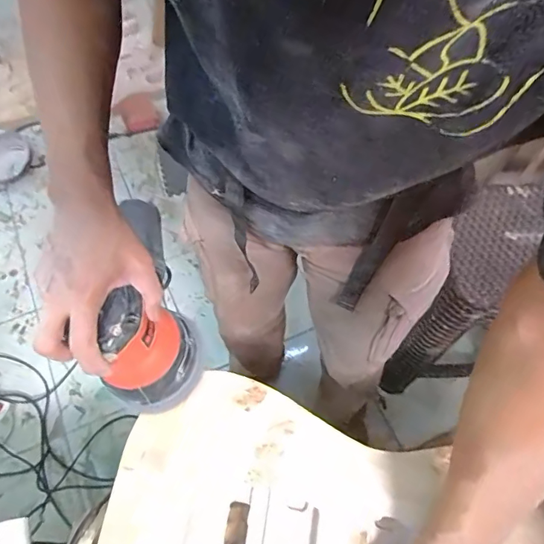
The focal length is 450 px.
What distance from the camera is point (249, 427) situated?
46.3cm

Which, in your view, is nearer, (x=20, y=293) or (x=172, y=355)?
(x=172, y=355)

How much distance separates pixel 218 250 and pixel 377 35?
0.46 meters

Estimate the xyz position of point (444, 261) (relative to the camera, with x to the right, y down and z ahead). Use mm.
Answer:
(229, -13, 632)

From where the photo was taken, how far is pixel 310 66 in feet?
0.85

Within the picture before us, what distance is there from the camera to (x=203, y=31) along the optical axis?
28.9 cm

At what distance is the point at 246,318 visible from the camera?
2.705ft

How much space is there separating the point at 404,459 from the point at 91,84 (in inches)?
17.94

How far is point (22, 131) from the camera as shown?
1.54 metres

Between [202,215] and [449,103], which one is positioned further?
[202,215]

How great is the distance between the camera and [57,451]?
111.0cm

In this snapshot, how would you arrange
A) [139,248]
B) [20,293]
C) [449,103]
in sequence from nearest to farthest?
[449,103]
[139,248]
[20,293]

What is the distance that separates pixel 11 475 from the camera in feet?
3.48

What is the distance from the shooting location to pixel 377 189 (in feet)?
1.13

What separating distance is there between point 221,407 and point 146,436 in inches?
3.30

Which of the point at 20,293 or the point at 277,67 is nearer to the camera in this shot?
the point at 277,67

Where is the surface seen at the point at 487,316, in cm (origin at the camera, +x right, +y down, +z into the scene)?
(39.7, 8.5, 87.7)

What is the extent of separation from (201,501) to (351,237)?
1.041 ft

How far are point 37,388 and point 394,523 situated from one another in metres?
1.07

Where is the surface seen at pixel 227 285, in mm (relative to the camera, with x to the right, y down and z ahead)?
(-75, 23, 740)

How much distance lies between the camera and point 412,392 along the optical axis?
3.846 ft

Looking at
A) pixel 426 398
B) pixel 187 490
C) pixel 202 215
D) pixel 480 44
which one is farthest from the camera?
pixel 426 398

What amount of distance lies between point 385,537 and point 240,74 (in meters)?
0.42
